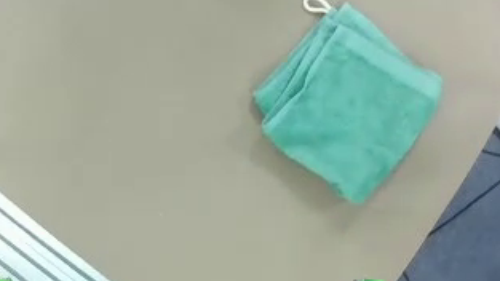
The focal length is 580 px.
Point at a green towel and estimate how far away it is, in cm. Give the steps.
Location: (347, 101)
Edges: (289, 56), (406, 150)
Span in the image = sqrt((406 - 289)**2 + (150 - 56)**2) = 150 px
Real span ~ 17.3 cm
Distance from the camera = focal length * real span / span in the image = 580 * 17.3 / 150 = 66.9 cm
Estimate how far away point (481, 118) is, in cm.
67.0
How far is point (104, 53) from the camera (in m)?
0.667
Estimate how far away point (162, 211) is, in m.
0.649
